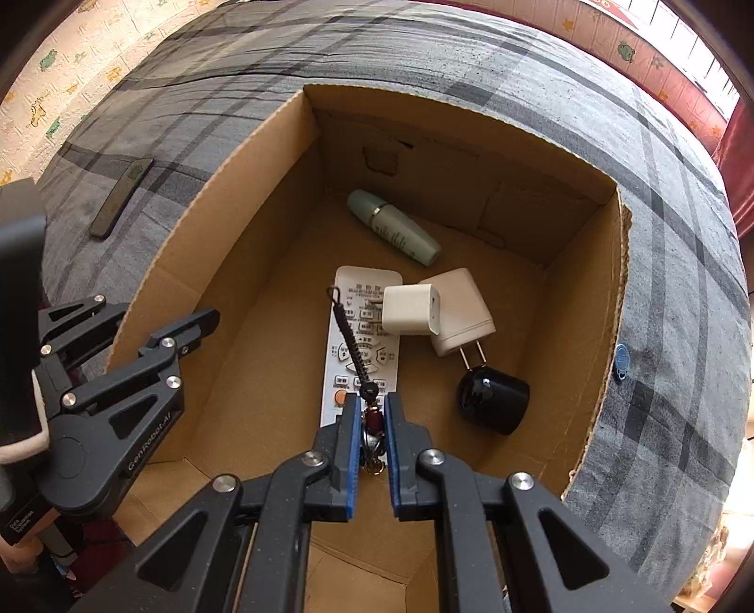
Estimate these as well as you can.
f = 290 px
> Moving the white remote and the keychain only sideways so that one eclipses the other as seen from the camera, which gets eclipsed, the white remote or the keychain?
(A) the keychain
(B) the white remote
(B) the white remote
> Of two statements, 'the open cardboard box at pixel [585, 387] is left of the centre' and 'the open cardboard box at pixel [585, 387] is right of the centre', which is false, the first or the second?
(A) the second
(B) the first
(B) the first
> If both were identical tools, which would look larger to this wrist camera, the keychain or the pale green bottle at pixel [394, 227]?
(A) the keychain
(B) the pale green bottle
(A) the keychain
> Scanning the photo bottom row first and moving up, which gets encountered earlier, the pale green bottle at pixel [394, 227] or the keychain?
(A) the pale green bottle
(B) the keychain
(B) the keychain
